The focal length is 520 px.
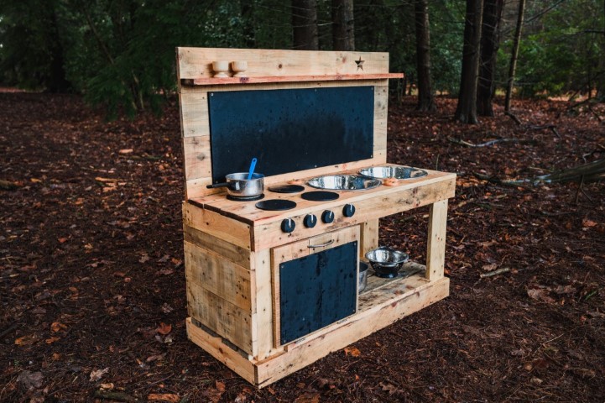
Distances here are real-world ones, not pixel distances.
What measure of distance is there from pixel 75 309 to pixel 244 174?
193 cm

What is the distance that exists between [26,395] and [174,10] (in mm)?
6910

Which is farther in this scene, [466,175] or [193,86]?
[466,175]

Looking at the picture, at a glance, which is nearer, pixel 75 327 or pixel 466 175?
pixel 75 327

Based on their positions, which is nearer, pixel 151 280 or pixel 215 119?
pixel 215 119

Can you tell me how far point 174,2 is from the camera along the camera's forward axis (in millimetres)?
8977

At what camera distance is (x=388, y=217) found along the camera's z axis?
6.58m

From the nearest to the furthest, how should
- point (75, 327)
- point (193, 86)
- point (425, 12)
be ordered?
1. point (193, 86)
2. point (75, 327)
3. point (425, 12)

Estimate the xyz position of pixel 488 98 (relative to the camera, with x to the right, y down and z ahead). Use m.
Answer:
(4.67, -2.58, 13.05)

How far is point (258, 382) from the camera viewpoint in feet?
10.6

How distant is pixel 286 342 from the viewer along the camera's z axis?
3424mm

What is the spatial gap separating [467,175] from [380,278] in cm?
390

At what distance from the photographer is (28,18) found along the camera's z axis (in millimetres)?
17812

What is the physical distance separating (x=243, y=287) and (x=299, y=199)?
722 millimetres

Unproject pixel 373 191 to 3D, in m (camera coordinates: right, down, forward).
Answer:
(0.52, -0.07, 3.77)

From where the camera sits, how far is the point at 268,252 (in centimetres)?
320

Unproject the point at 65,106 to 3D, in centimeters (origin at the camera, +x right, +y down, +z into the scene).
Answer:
(-746, -300, 1641)

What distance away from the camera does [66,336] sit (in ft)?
12.7

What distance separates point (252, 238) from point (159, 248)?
2795mm

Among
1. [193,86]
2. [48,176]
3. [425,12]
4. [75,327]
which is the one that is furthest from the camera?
[425,12]

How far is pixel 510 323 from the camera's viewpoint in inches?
160

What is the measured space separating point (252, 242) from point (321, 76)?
5.23 feet

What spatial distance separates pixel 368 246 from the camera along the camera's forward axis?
5176mm
